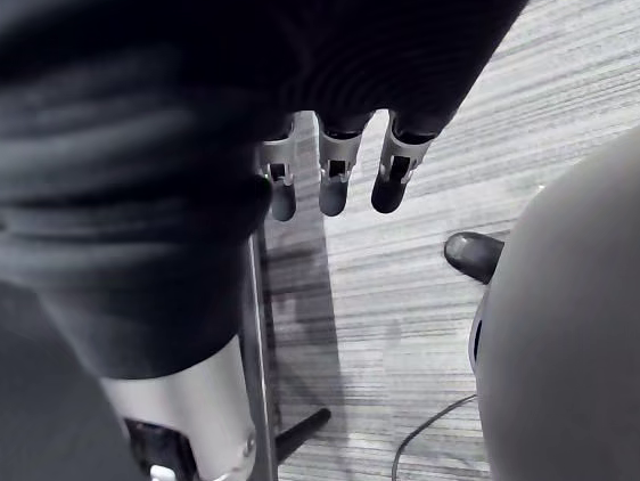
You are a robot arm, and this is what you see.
the spot at [582, 392] observed depth: 12.2 centimeters
closest to lens, the spot at [382, 465] or the spot at [33, 308]: the spot at [33, 308]
measured depth of the spot at [231, 274]: 6.3 centimeters
